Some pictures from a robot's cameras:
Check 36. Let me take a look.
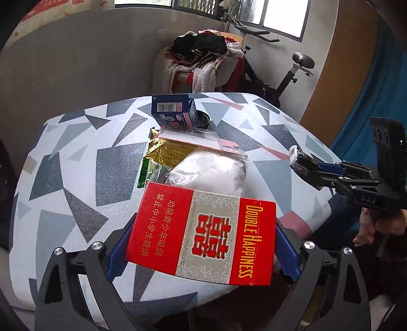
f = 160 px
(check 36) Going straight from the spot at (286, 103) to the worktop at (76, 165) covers 166 centimeters.
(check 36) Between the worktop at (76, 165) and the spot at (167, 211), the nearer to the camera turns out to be the spot at (167, 211).
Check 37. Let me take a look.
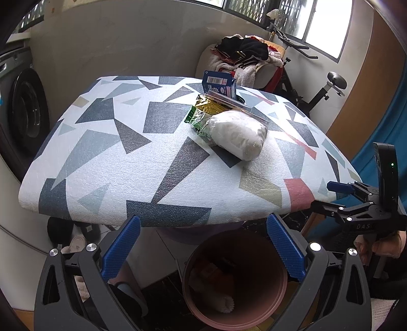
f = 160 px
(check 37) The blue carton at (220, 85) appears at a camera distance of 35 centimeters.
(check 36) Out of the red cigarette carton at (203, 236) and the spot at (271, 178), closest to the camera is the red cigarette carton at (203, 236).
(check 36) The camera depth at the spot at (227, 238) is 9 centimeters.
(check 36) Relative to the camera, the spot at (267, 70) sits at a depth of 129 centimeters.
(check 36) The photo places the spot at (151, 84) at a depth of 115 centimeters.
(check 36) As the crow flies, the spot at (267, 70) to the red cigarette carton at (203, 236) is 174 centimeters.
